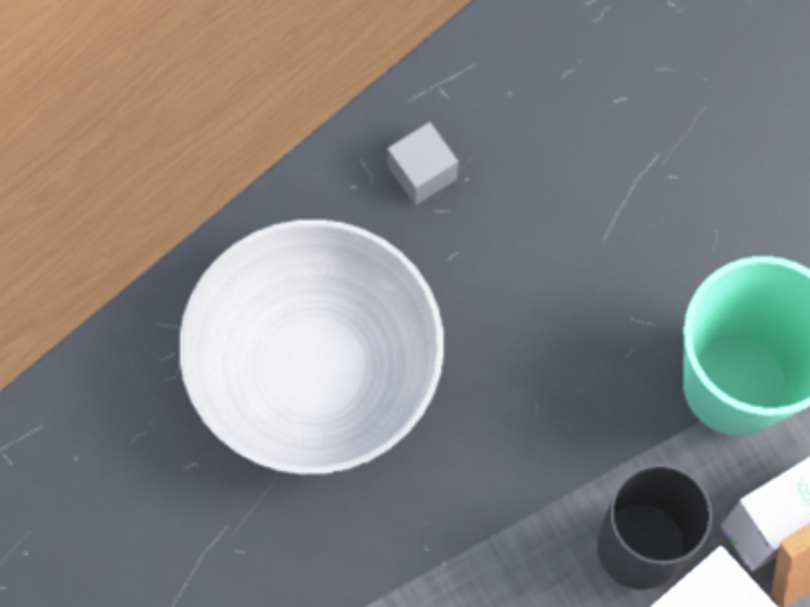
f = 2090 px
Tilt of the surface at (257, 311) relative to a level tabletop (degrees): 35°
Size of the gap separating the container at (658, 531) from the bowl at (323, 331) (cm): 11.0 cm
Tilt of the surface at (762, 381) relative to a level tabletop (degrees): 0°
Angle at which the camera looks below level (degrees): 73°
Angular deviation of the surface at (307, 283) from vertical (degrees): 52°
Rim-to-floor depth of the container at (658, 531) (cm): 8.8 cm
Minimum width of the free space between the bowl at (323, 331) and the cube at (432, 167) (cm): 4.5 cm
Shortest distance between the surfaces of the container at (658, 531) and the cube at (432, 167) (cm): 20.9 cm
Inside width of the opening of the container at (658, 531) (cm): 4.9 cm
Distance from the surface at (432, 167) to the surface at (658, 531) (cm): 24.0 cm
